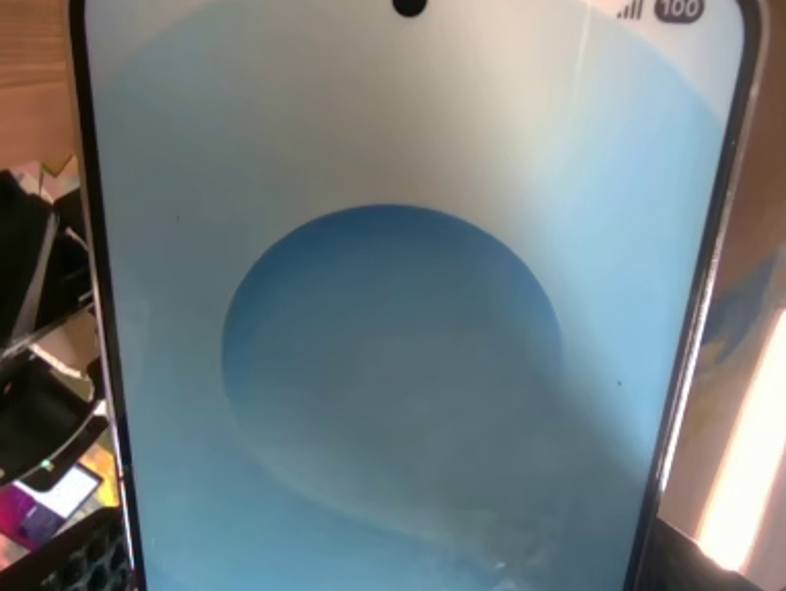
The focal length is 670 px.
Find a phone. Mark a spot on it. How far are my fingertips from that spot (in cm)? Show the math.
Where the fingertips would meet: at (387, 545), depth ~ 9.5 cm
Phone: at (414, 124), depth ~ 6.9 cm
Forward = object depth - fingertip depth = 6.9 - 9.5 = -2.6 cm
Right of the fingertips ~ 0.3 cm
Down from the fingertips ~ -5.3 cm
Distance = sqrt(forward**2 + right**2 + down**2) = sqrt((-2.6)**2 + 0.3**2 + (-5.3)**2) = 5.9 cm
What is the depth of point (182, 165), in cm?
7.2
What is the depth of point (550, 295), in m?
0.075
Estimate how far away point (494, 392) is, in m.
0.080
